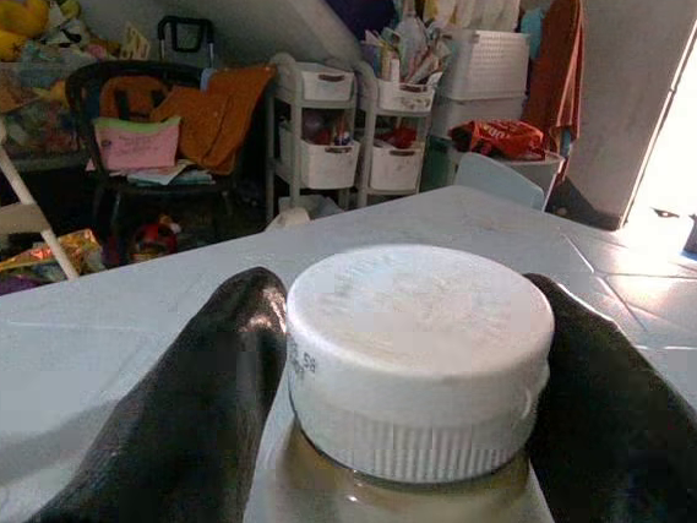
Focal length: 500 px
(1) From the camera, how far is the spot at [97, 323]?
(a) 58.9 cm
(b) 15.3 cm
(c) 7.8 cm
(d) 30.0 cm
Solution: (d)
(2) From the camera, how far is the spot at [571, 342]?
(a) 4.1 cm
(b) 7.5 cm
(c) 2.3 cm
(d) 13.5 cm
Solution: (b)
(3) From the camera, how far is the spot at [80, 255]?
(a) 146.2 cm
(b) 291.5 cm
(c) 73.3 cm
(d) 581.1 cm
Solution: (a)
